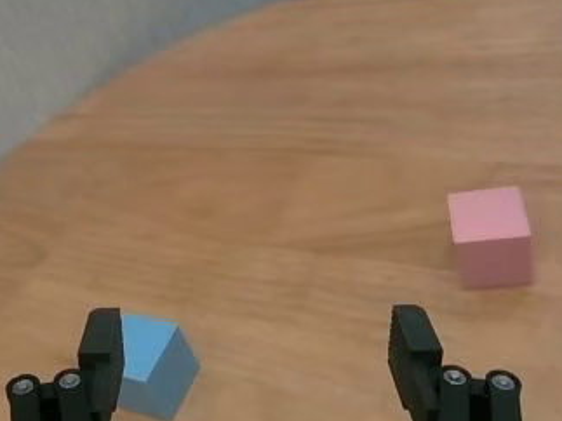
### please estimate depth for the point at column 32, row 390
about 0.140 m

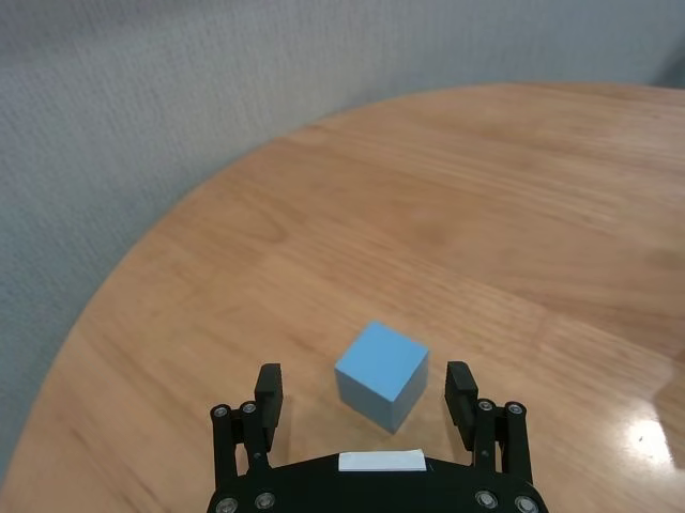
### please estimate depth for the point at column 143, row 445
about 0.193 m

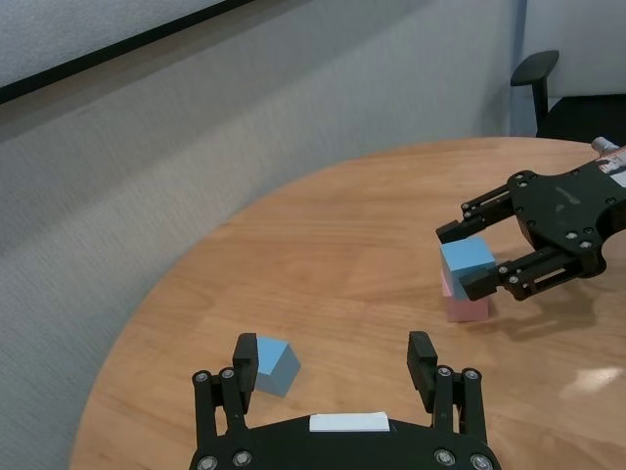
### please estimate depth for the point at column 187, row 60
about 0.467 m

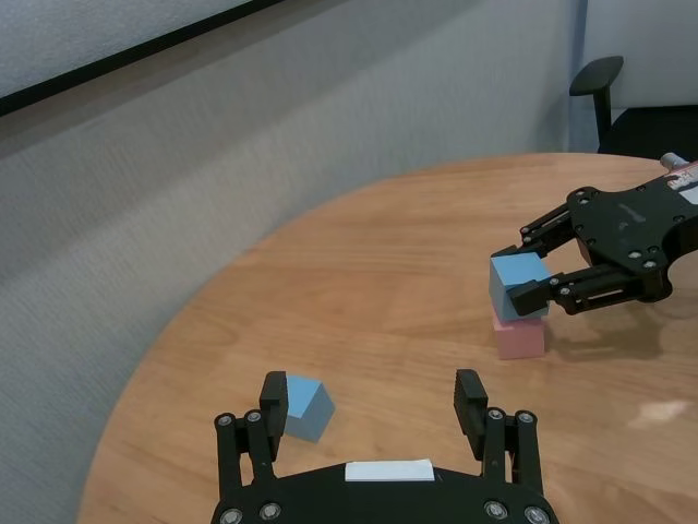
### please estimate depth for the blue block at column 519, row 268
about 0.267 m

